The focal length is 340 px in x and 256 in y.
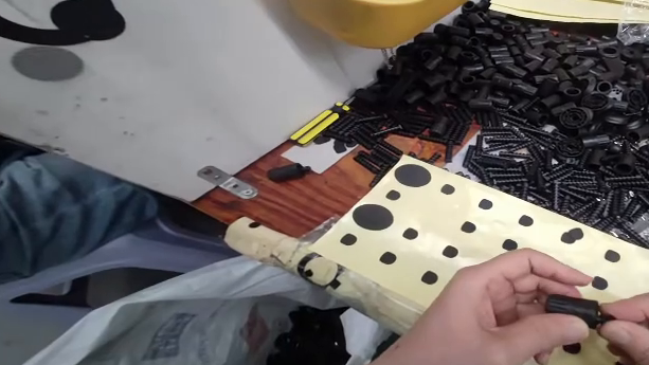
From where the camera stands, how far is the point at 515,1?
41.8 cm

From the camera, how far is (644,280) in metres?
0.213

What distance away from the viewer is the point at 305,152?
0.419 metres

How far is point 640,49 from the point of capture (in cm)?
31.8

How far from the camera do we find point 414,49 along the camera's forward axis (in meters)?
0.428

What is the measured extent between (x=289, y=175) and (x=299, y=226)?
69mm

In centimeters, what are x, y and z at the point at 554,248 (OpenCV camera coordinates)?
(18.7, 8.3, 25.6)

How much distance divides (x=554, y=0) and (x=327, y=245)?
525 millimetres

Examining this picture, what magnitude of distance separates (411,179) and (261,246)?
147mm

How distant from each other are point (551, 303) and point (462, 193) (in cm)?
15.6

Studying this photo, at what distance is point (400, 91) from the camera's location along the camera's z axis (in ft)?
1.322

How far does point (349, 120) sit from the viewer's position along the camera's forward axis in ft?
1.383

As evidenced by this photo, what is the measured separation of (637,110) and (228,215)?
45.9cm

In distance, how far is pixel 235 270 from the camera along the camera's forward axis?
542 mm

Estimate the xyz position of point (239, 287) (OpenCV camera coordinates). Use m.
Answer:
(-0.091, 0.173, 0.551)

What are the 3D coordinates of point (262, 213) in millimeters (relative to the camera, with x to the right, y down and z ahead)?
(-51, 37, 397)

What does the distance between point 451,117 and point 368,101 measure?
0.345 ft

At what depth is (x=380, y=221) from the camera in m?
0.335
